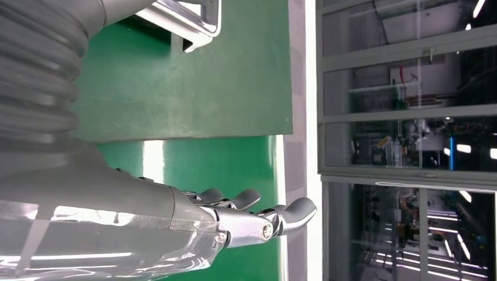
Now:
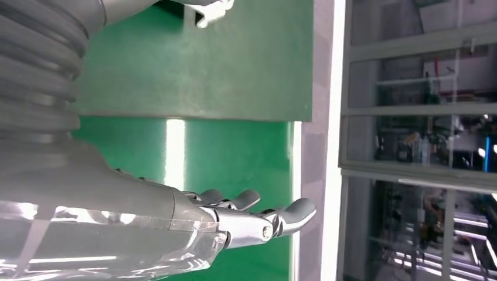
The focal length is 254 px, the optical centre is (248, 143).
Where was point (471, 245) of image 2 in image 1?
[444, 240]
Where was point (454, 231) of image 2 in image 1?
[428, 228]
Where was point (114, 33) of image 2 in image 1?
[105, 61]
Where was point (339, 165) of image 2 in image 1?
[318, 171]
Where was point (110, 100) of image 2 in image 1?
[103, 126]
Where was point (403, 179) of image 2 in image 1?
[379, 182]
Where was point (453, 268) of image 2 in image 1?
[430, 264]
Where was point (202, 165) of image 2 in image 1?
[191, 183]
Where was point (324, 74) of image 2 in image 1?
[300, 84]
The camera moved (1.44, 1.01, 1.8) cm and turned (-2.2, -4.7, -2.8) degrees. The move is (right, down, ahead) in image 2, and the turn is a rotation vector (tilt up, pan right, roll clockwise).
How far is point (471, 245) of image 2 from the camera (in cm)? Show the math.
In image 1: (444, 240)
Lens distortion: small
With the camera's turn undone = (444, 240) rotated by (2.2, 4.7, 2.8) degrees = (471, 246)
Parallax in y = 246 - 245 = 1 px, too small to triangulate
Depth ≈ 233.2 cm
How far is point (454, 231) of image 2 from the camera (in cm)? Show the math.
In image 1: (428, 228)
Lens distortion: small
With the camera's turn undone = (428, 228) rotated by (2.2, 4.7, 2.8) degrees = (454, 232)
Parallax in y = 232 - 231 = 1 px, too small to triangulate
Depth ≈ 240.1 cm
